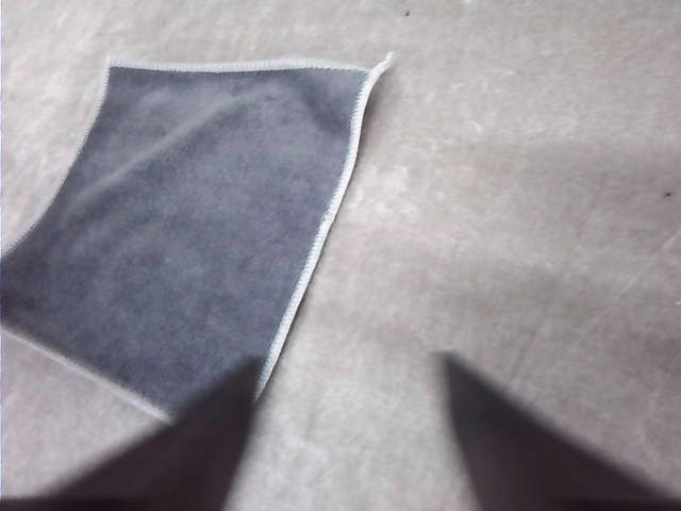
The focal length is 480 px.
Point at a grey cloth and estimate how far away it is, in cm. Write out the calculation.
Pixel: (156, 272)
Endpoints: (100, 372), (259, 71)
Span in pixels = √((259 - 100)² + (372 - 71)²) = 340 px
True span ≈ 22.6 cm
Depth = focal length × true span / span in pixels = 480 × 22.6 / 340 = 31.9 cm
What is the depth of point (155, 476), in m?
0.072
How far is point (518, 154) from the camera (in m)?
0.243
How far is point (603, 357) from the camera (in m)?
0.197
